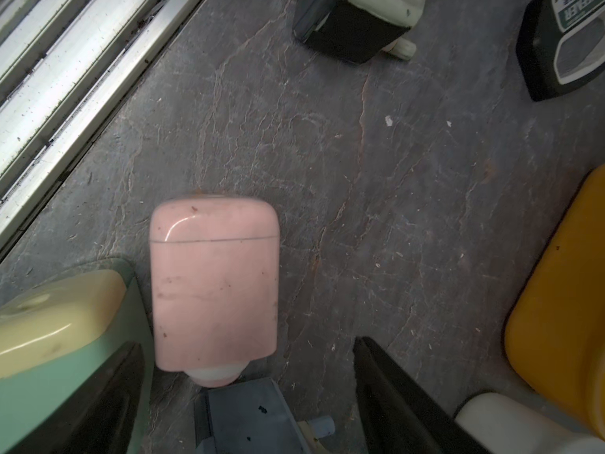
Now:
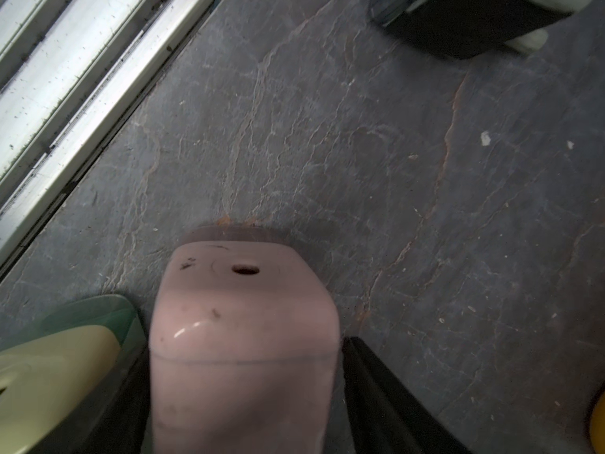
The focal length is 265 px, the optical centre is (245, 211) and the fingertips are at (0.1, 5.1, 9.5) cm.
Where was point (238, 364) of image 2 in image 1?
[212, 241]
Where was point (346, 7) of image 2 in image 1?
[277, 30]
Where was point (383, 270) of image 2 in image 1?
[327, 226]
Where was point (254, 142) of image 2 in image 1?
[217, 129]
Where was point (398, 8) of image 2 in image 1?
[310, 29]
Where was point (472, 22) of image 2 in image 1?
[357, 36]
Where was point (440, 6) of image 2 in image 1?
[334, 26]
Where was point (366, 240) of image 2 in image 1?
[311, 202]
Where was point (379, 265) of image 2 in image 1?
[324, 222]
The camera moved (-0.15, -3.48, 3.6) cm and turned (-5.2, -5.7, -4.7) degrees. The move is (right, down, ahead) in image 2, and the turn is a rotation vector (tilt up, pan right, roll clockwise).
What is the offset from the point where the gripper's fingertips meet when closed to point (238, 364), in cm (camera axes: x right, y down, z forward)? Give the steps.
Same point in image 1: (212, 241)
Lens distortion: small
Without the rotation = (212, 241) rotated by (5.2, 5.7, 4.7) degrees = (237, 215)
Disparity in y = 215 - 364 = -149 px
Pixels from centre = 215 - 211 = 4 px
Depth = (focal length · move down - pixels from centre · move ahead) / disparity = (265 · (-3.48) - 4 · 3.6) / (-149) = (-922.2 - 14.4) / (-149) = -936.6 / (-149) = 6.3 cm
Right of the camera ≈ -0.2 cm
Down from the camera ≈ 3.4 cm
Offset = (right, down, depth) - fingertips = (-0.2, 3.4, 6.3) - (0.1, 5.1, 9.5) = (-0.3, -1.7, -3.2) cm
Between the fingers? no
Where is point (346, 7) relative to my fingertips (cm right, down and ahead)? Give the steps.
Same point in image 1: (277, 30)
Lens distortion: small, but non-square pixels can throw off triangulation
Estimated depth ≈ 13.2 cm
Right of the camera ≈ 5.0 cm
Down from the camera ≈ -9.4 cm
Offset = (right, down, depth) - fingertips = (5.0, -9.4, 13.2) - (0.1, 5.1, 9.5) = (4.9, -14.5, 3.7) cm
Between the fingers? no
